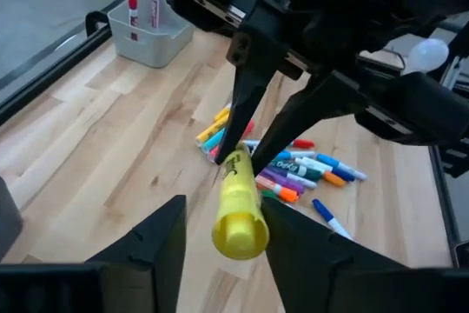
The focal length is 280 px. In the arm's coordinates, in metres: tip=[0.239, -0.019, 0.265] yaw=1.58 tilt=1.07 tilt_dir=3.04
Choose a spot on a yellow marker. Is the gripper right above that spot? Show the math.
Yellow marker: pixel (241, 229)
Going straight down, the gripper lands at: (223, 208)
Error right in the picture ≈ 0.001 m
Error up in the picture ≈ -0.017 m
Picture right, in the arm's axes = (cos(yaw), sin(yaw)) = (cos(1.58), sin(1.58)) = (-0.009, 1.000)
Picture up, in the arm's axes = (-sin(yaw), cos(yaw)) = (-1.000, -0.009)
Move = error right × picture right + error up × picture up = 0.001 × (-0.009, 1.000) + (-0.017) × (-1.000, -0.009) = (0.017, 0.001) m
Target = tip + move = (0.239, -0.019) + (0.017, 0.001) = (0.256, -0.018) m
Length of the move = √(0.017² + 0.001²) = 0.017 m
Lined up (within 0.02 m)? 0.017 < 0.02, so yes
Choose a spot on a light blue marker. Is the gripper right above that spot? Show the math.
Light blue marker: pixel (326, 159)
Going straight down, the gripper lands at: (223, 208)
Error right in the picture ≈ 0.258 m
Error up in the picture ≈ 0.258 m
Picture right, in the arm's axes = (cos(yaw), sin(yaw)) = (cos(1.58), sin(1.58)) = (-0.009, 1.000)
Picture up, in the arm's axes = (-sin(yaw), cos(yaw)) = (-1.000, -0.009)
Move = error right × picture right + error up × picture up = 0.258 × (-0.009, 1.000) + 0.258 × (-1.000, -0.009) = (-0.260, 0.256) m
Target = tip + move = (0.239, -0.019) + (-0.260, 0.256) = (-0.021, 0.237) m
Length of the move = √((-0.260)² + 0.256²) = 0.365 m
Lined up (within 0.02 m)? 0.365 ≥ 0.02, so no
